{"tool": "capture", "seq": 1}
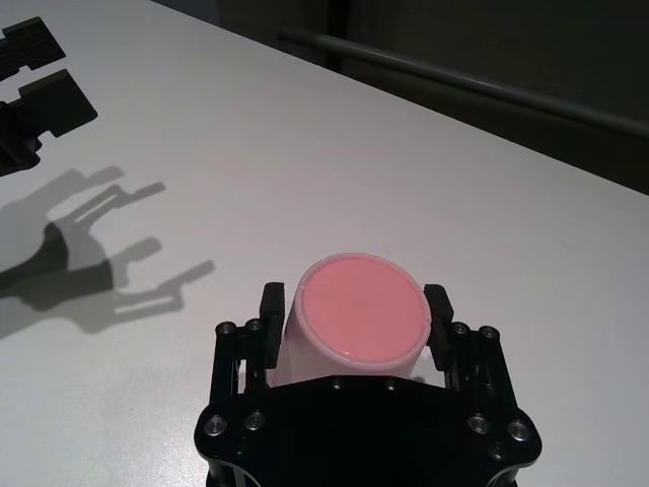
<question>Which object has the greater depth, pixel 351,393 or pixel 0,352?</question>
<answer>It would be pixel 0,352.</answer>
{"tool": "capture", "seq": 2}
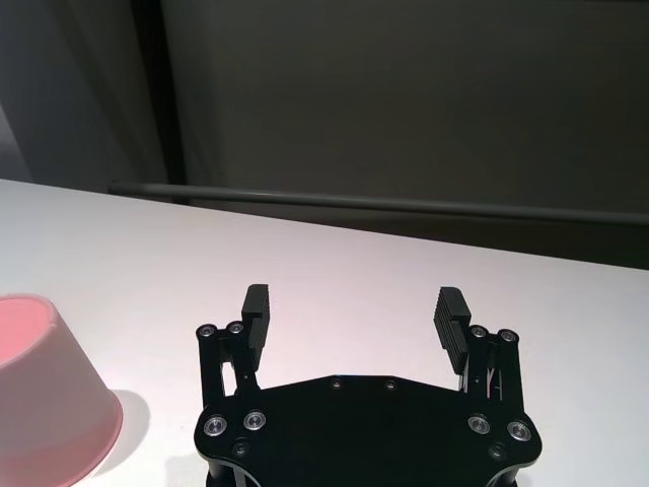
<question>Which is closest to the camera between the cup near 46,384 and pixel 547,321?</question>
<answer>The cup near 46,384 is closer.</answer>
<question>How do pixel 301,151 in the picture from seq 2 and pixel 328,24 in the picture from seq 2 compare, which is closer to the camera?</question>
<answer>Going with pixel 328,24 in the picture from seq 2.</answer>
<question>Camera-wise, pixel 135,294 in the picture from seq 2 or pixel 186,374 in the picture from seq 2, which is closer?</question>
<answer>Pixel 186,374 in the picture from seq 2 is in front.</answer>
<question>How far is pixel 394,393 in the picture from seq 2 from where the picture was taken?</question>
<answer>The camera is 0.113 meters from pixel 394,393 in the picture from seq 2.</answer>
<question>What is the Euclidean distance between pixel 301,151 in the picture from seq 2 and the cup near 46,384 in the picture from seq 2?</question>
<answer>Just about 0.741 meters.</answer>
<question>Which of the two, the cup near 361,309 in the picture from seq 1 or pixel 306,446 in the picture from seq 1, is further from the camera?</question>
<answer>The cup near 361,309 in the picture from seq 1 is the farther one.</answer>
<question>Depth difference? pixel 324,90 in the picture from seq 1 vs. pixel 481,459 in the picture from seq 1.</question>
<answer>It's 0.272 meters deeper.</answer>
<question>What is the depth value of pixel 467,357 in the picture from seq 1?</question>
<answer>Estimated at 0.144 meters.</answer>
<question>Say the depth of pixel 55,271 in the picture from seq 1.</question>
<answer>I'd say 0.246 meters.</answer>
